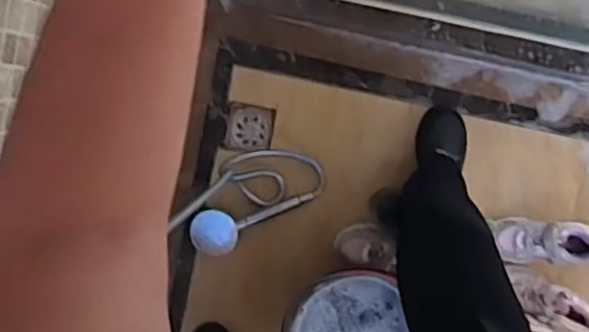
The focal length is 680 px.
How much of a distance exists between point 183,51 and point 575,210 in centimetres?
123.6

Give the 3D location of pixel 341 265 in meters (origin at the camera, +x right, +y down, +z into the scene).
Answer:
(0.095, 0.201, 1.362)

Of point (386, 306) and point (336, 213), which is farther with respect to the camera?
point (336, 213)

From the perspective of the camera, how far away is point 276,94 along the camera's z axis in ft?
4.498

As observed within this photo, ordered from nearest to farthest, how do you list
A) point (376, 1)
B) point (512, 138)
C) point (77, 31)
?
point (77, 31) < point (376, 1) < point (512, 138)

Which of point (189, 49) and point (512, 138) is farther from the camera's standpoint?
point (512, 138)

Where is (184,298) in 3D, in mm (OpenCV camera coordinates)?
(-224, 270, 1375)

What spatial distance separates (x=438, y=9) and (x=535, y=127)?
345 millimetres

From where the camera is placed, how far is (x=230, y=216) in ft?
4.438

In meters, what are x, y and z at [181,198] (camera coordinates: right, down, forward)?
(-0.231, 0.067, 1.385)

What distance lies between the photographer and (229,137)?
140.1 cm

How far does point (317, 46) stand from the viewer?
1368 mm

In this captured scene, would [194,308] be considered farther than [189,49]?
Yes

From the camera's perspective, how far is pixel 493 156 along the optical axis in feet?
4.536

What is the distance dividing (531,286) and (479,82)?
0.425m

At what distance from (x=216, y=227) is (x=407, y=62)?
513 mm

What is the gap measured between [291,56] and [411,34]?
0.256m

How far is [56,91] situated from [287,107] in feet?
3.494

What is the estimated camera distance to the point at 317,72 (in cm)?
139.6

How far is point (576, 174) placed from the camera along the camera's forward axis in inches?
54.20

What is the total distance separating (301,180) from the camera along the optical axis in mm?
1370

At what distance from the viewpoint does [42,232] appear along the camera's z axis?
0.312 meters

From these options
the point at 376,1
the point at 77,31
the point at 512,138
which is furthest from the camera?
the point at 512,138
